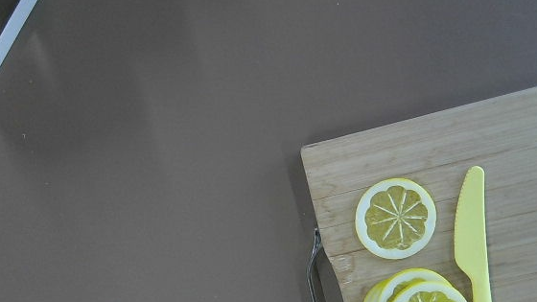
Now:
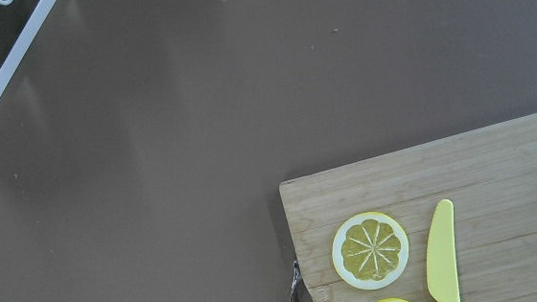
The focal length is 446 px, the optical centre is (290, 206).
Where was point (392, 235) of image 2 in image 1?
[419, 203]
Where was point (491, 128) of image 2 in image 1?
[527, 92]
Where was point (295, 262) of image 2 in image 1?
[316, 229]
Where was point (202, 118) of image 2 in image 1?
[221, 77]
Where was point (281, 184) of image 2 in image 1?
[303, 148]
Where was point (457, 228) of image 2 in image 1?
[488, 197]
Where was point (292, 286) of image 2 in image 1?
[312, 254]
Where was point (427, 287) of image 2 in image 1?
[454, 257]
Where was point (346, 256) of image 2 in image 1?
[370, 224]
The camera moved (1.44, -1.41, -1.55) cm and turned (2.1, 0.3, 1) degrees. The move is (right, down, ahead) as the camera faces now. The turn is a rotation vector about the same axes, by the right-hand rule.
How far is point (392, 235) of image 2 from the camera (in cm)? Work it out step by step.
Same point in image 1: (419, 203)
Lens distortion: small
Without the rotation = (419, 203) rotated by (-2.1, -0.3, -1) degrees = (417, 217)
Shift in x = 417 - 392 = 25 px
Pixels from centre = 417 - 290 = 127 px
Depth = (focal length * move right - pixels from centre * move ahead) / shift = (446 * 1.44 - 127 * (-1.55)) / 25 = (642.24 - (-196.85)) / 25 = 839.09 / 25 = 33.6 cm
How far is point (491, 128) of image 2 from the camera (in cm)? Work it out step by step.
Same point in image 1: (527, 92)
Lens distortion: small
Without the rotation = (527, 92) rotated by (-2.1, -0.3, -1) degrees = (520, 106)
Shift in x = 520 - 491 = 29 px
Pixels from centre = 520 - 290 = 230 px
Depth = (focal length * move right - pixels from centre * move ahead) / shift = (446 * 1.44 - 230 * (-1.55)) / 29 = (642.24 - (-356.5)) / 29 = 998.74 / 29 = 34.4 cm
